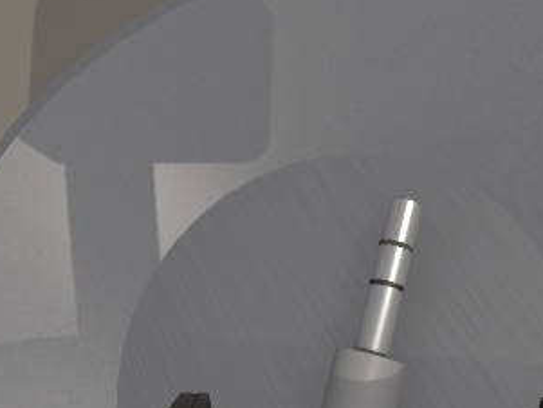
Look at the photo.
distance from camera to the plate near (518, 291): 11 centimetres
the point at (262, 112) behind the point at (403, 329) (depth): 2 centimetres
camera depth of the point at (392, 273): 11 centimetres
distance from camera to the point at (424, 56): 12 centimetres
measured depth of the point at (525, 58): 11 centimetres
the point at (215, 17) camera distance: 13 centimetres
